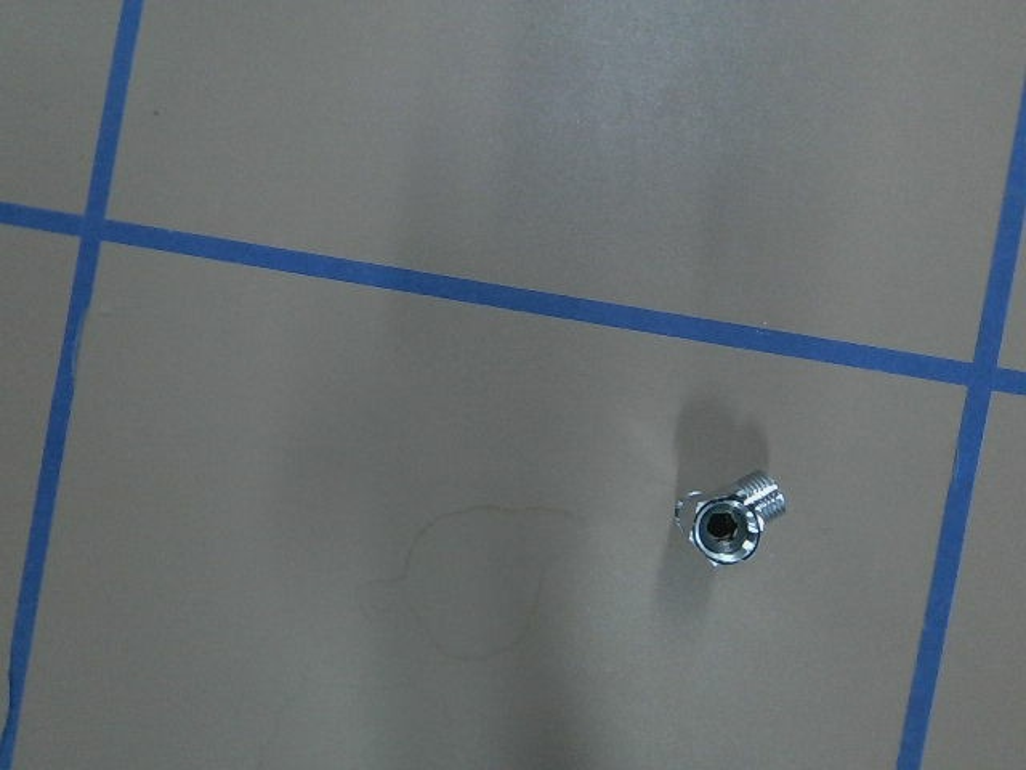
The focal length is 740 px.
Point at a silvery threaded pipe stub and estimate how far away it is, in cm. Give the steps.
Location: (725, 530)
Endpoints: (723, 489), (746, 559)
Apparent size = sqrt((746 - 723)**2 + (559 - 489)**2) = 74 px
Physical size ~ 2.6 cm
Distance = focal length * physical size / apparent size = 740 * 2.6 / 74 = 26.0 cm
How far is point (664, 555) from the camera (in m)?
0.323
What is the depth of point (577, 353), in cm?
32.6
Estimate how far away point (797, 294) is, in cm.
31.8
